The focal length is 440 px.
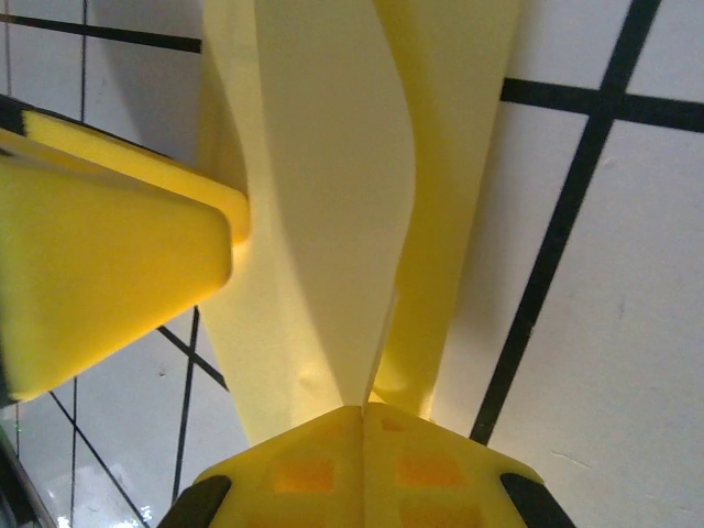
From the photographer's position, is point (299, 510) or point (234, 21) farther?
point (234, 21)

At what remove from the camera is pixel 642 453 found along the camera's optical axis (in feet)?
0.232

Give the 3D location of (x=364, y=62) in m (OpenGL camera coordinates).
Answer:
(0.003, 0.044, -0.093)

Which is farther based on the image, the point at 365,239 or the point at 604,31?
the point at 365,239

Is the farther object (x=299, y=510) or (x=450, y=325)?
(x=450, y=325)

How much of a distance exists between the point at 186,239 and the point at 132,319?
1.6 cm

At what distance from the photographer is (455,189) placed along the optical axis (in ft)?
0.278

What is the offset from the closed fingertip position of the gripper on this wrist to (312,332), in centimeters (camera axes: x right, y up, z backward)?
(-1.2, 1.8, -2.0)

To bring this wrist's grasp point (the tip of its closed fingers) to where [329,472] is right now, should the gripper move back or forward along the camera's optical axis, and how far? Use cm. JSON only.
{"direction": "back", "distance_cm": 2.5}

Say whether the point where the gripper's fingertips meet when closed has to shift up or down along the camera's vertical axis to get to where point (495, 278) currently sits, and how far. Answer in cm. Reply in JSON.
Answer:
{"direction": "up", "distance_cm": 3.2}

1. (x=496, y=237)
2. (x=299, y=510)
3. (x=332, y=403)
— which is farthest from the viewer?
(x=332, y=403)

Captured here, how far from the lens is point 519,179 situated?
0.255 feet

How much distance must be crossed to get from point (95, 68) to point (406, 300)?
0.168 metres

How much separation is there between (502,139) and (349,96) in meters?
0.036

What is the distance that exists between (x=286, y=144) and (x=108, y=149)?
0.157ft

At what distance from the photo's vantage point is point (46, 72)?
0.207m

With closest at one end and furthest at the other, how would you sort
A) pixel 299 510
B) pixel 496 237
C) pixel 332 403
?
pixel 299 510 < pixel 496 237 < pixel 332 403

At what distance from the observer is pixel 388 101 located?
0.090 meters

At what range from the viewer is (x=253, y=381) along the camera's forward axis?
132 millimetres

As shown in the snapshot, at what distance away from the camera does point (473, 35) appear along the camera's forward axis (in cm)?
7.9

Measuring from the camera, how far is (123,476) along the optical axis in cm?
20.6

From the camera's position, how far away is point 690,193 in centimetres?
6.3

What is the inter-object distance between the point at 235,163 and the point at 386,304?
0.209ft

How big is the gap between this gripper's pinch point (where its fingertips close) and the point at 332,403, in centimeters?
2.0

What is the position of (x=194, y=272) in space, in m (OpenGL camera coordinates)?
(-0.029, -0.001, -0.079)

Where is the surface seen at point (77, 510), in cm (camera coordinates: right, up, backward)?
(-16.2, -14.3, -25.5)
